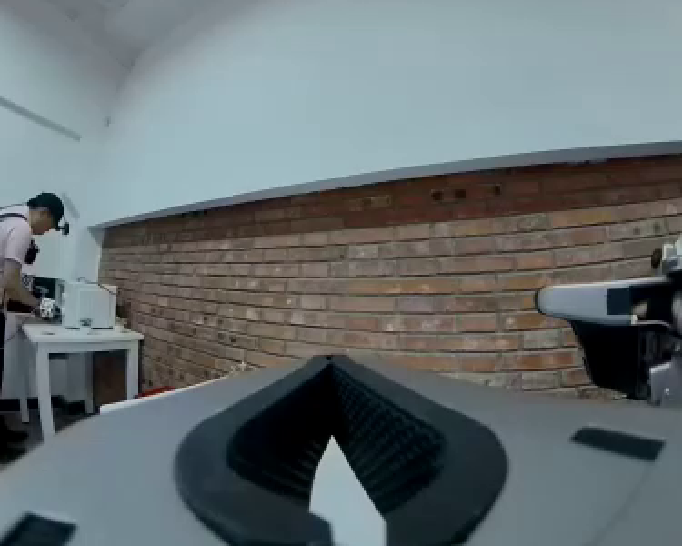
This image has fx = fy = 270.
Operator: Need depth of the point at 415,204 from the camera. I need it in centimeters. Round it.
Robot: It's about 89 centimeters away.
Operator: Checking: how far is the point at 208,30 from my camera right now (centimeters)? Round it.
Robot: 127 centimeters or so.
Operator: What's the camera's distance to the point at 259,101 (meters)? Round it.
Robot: Looks like 1.01 meters.
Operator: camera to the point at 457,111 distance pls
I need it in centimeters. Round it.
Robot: Roughly 71 centimeters from the viewpoint.
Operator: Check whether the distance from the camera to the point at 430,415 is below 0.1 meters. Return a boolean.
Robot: True
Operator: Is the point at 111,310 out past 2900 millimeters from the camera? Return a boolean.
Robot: False
